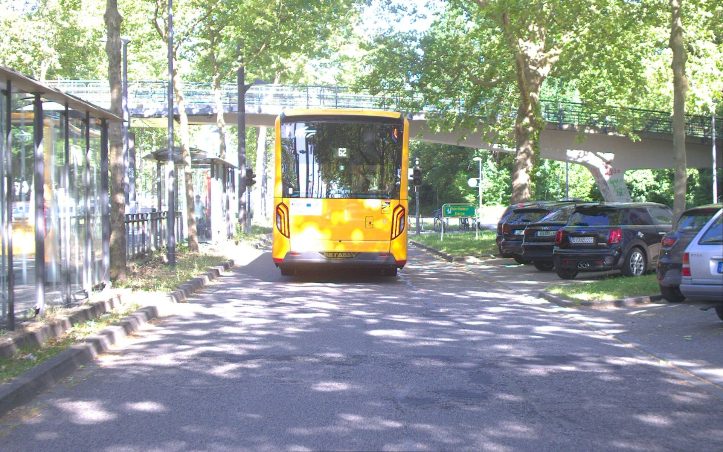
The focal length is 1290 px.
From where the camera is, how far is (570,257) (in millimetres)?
24415

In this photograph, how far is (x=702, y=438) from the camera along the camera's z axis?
861cm

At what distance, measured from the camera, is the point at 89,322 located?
14.3m

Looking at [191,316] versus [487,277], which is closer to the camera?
[191,316]

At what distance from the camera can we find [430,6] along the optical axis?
43.6 meters

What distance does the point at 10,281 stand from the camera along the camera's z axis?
39.8 feet

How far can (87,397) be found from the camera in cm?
1011

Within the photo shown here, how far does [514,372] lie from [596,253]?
1244cm

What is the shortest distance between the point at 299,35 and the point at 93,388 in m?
37.1

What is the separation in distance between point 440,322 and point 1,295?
679cm

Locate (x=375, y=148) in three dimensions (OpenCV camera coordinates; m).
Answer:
(0.30, -1.31, 23.43)

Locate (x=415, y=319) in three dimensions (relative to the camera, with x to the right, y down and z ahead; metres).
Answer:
(0.74, 1.29, 17.17)

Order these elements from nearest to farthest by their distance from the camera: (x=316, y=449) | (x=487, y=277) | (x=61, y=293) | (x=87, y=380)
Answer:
(x=316, y=449)
(x=87, y=380)
(x=61, y=293)
(x=487, y=277)

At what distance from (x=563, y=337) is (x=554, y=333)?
55 centimetres

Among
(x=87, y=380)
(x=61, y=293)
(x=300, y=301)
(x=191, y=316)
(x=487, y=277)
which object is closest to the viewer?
(x=87, y=380)

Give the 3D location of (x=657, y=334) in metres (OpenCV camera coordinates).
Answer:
(3.46, 1.30, 14.97)

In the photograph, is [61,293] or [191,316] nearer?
[61,293]

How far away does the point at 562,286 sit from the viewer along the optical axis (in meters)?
23.5

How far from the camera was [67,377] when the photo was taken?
1073cm

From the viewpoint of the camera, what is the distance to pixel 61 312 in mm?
13879

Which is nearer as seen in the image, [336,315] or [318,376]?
[318,376]

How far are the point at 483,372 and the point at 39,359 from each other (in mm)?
4003

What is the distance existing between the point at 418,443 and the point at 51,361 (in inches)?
169
